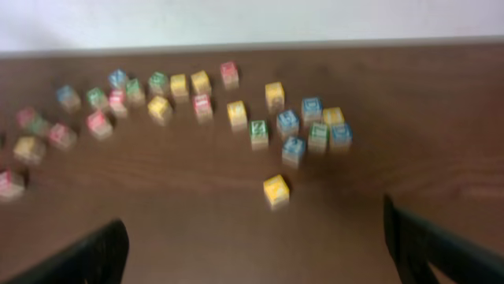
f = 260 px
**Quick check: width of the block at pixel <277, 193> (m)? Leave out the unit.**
0.034

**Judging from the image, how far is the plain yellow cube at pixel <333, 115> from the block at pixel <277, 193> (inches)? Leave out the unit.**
6.7

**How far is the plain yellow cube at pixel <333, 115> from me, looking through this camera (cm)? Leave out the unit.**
43.9

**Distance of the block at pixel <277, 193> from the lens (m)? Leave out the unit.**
0.379

